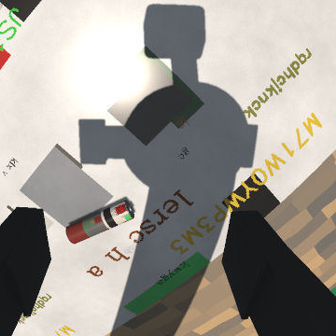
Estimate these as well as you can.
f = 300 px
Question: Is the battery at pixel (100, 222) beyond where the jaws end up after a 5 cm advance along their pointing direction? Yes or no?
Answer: yes

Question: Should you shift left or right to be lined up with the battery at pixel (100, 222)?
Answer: left

